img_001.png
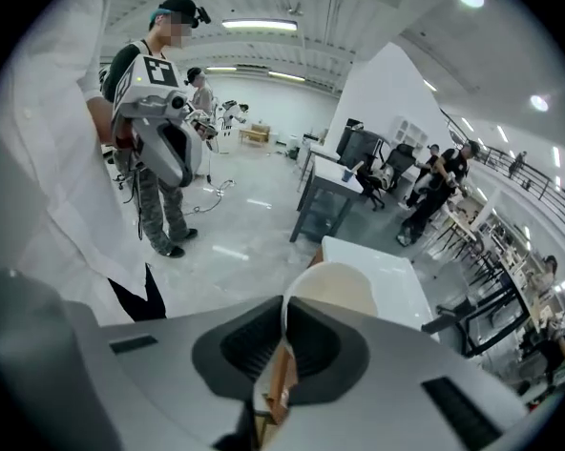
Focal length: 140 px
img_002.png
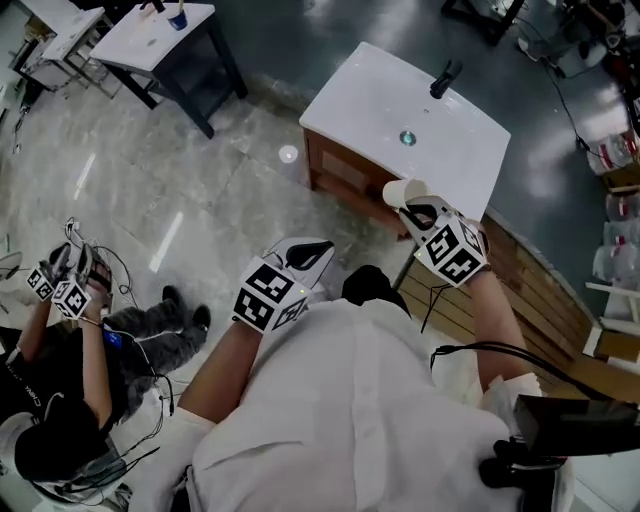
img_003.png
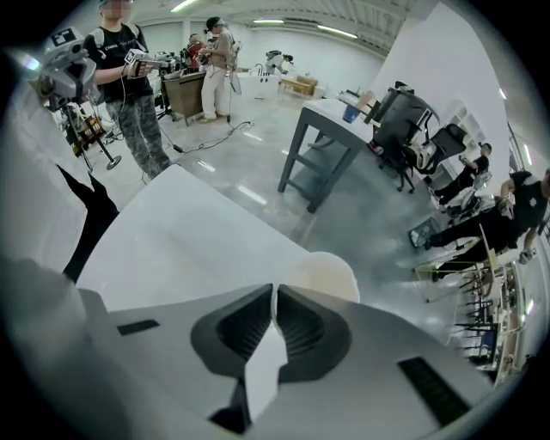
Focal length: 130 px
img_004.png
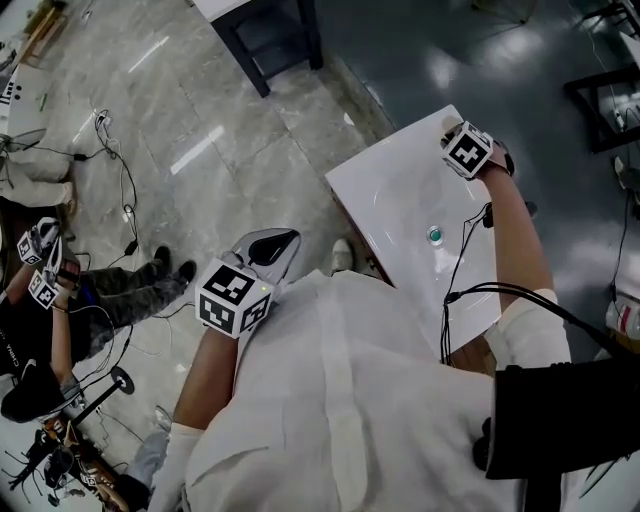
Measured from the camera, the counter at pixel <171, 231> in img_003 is 0.16 m away.
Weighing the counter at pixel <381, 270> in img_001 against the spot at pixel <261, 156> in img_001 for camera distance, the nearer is the counter at pixel <381, 270> in img_001.
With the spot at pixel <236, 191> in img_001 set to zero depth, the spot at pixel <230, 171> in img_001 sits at 0.49 m.
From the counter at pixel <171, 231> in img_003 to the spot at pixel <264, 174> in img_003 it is 1.24 m.
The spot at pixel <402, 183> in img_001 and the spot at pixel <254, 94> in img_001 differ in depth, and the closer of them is the spot at pixel <402, 183> in img_001.
